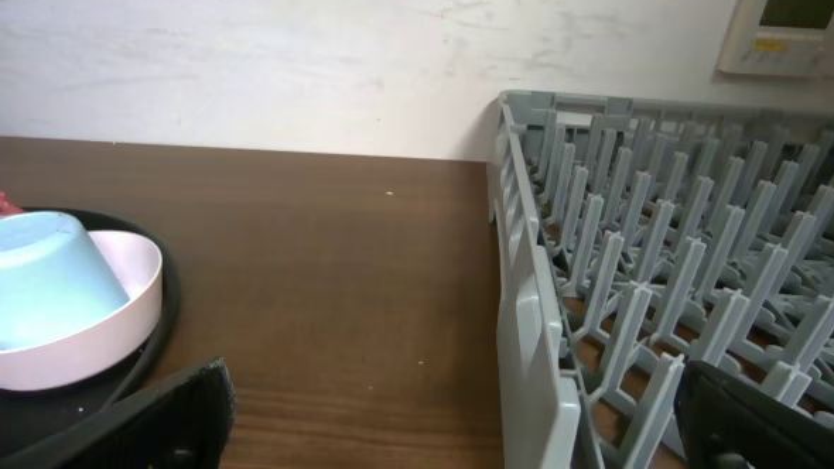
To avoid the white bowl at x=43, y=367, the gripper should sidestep right.
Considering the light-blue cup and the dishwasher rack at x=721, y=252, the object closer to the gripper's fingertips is the light-blue cup.
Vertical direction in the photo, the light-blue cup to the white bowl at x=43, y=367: down.
